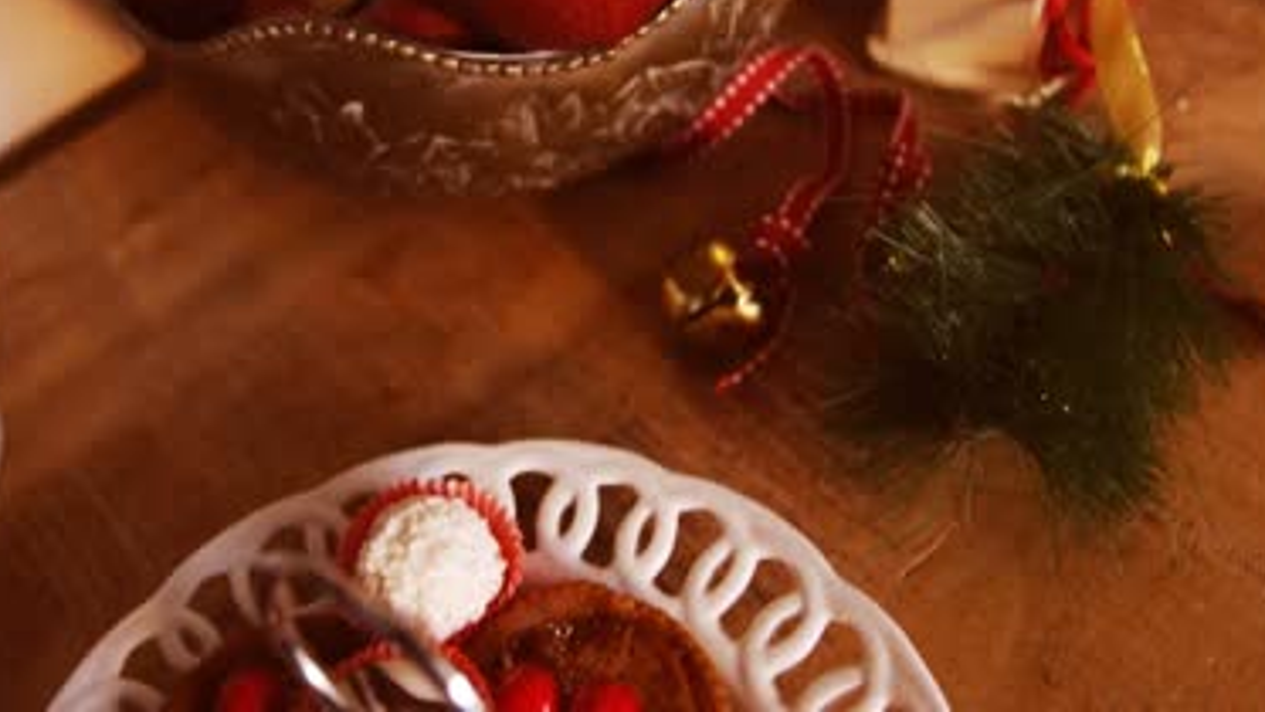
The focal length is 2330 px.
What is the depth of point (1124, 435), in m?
0.46
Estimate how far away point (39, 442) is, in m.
0.52
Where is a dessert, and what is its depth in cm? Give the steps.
Pixel: (435, 554)
Edge pixels: (347, 537), (520, 574)
Apparent span = √((520 − 347)² + (574 − 537)²) = 177 px
Real span ≈ 3.3 cm
Depth = focal length × real span ÷ apparent span = 2330 × 3.3 ÷ 177 = 43.4 cm
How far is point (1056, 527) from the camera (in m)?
0.47
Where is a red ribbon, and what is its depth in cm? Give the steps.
Pixel: (815, 188)
Edge pixels: (737, 384), (829, 55)
Apparent span = √((829 − 737)² + (384 − 55)²) = 342 px
Real span ≈ 7.7 cm
Depth = focal length × real span ÷ apparent span = 2330 × 7.7 ÷ 342 = 52.5 cm
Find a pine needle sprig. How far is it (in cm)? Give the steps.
Pixel: (1046, 310)
Edge pixels: (941, 181), (1161, 476)
Apparent span = √((1161 − 941)² + (476 − 181)²) = 368 px
Real span ≈ 7.5 cm
Depth = focal length × real span ÷ apparent span = 2330 × 7.5 ÷ 368 = 47.5 cm
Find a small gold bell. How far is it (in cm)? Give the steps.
Pixel: (713, 300)
Edge pixels: (683, 259), (747, 344)
Apparent span = √((747 − 683)² + (344 − 259)²) = 106 px
Real span ≈ 2.3 cm
Depth = focal length × real span ÷ apparent span = 2330 × 2.3 ÷ 106 = 50.6 cm
